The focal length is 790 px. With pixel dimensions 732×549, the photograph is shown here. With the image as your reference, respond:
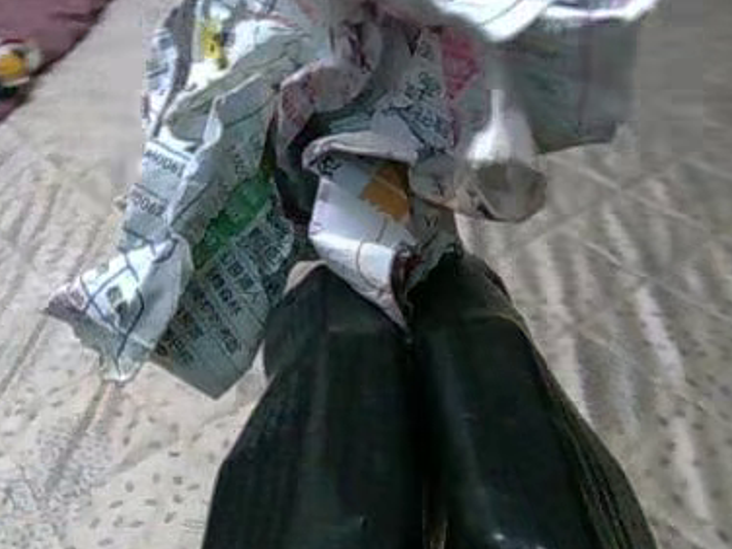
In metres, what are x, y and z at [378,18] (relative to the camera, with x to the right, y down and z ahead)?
(0.001, -0.027, 0.084)

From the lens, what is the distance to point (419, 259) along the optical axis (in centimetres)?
8.6

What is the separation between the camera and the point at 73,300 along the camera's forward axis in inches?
3.64

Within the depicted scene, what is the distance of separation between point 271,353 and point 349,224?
1.6cm

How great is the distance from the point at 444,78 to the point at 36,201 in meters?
0.73

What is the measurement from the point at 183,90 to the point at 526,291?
0.56 meters

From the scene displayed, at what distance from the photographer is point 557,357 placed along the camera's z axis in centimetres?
57.7

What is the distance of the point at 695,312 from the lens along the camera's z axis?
0.61 meters

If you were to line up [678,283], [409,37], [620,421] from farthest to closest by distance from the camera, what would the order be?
[678,283] → [620,421] → [409,37]

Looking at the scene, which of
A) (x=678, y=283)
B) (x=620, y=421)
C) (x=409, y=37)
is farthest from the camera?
(x=678, y=283)

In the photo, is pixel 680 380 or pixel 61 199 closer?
pixel 680 380

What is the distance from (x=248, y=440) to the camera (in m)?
0.07

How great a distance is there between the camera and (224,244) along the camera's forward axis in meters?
0.10

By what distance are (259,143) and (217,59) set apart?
0.039ft

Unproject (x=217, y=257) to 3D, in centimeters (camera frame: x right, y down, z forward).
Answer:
(-1.8, -0.2, 9.5)

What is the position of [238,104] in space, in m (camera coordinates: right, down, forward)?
(-0.015, -0.020, 0.092)

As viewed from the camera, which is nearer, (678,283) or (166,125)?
(166,125)

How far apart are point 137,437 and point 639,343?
1.187ft

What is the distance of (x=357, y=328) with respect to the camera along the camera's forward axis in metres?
0.08

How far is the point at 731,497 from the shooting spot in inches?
19.38

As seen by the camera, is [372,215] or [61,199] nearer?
[372,215]

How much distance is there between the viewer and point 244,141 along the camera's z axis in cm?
9.2
